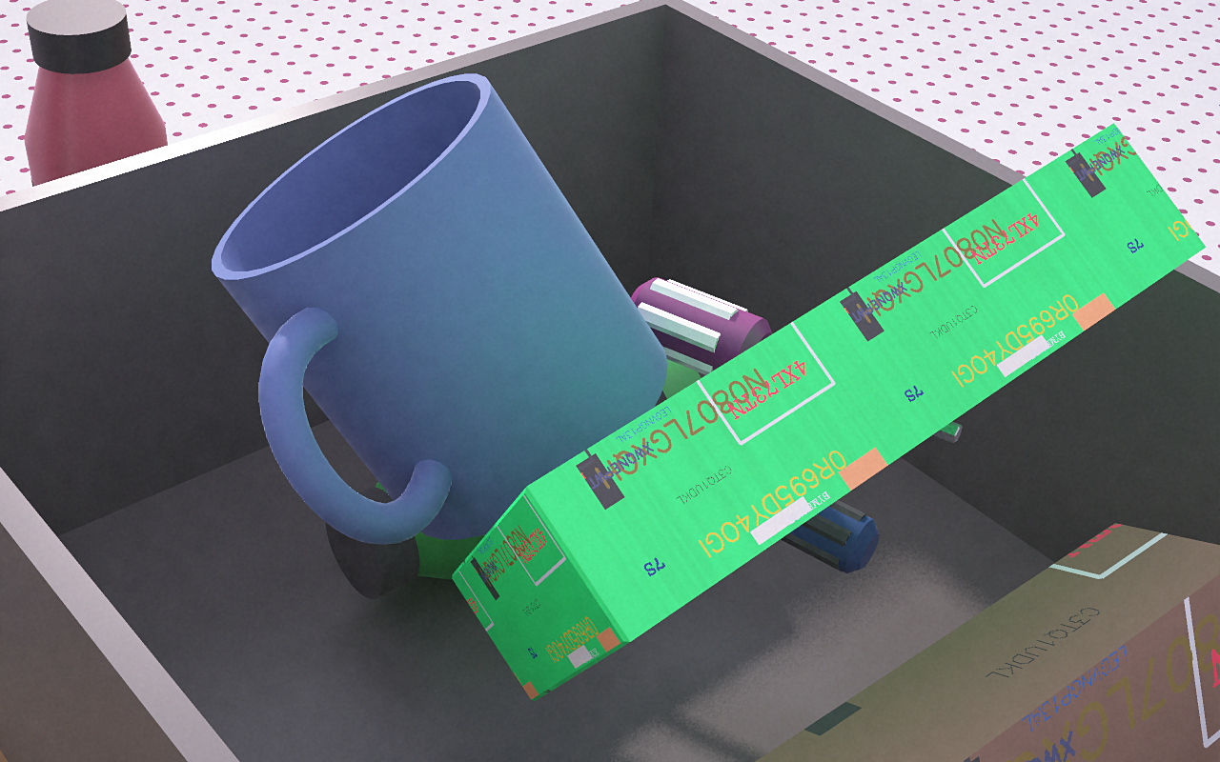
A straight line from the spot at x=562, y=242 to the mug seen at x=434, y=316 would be 4.1 centimetres long.
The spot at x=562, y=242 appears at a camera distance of 40.9 centimetres.
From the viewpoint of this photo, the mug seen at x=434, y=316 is 38.8 centimetres away.
